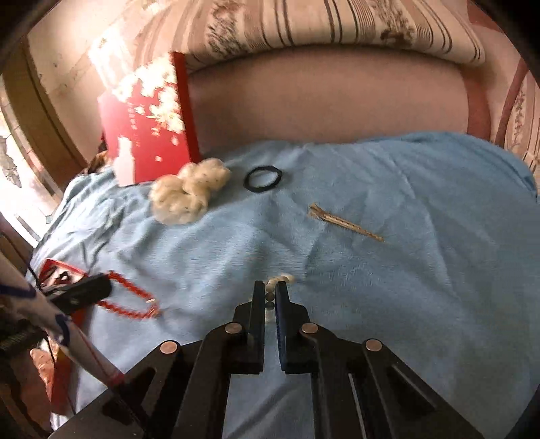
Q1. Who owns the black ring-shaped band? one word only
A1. Unknown

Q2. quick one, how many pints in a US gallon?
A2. There are 8 US pints in a US gallon.

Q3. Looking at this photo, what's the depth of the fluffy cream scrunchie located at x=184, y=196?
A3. about 0.262 m

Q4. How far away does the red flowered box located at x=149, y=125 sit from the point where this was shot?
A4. about 0.295 m

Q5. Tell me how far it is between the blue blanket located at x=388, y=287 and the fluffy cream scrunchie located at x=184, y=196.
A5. about 0.261 m

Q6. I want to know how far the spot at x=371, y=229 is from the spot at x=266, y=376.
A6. about 0.167 m

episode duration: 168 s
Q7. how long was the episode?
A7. 168 seconds

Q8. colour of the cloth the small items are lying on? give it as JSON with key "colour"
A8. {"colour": "blue"}

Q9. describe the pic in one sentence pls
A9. A black gripper reaches over a blue cloth with a few small items spread on it, including a black ring-shaped band, a thin gold-coloured piece and a fluffy cream item, with red patterned boxes off to the left.

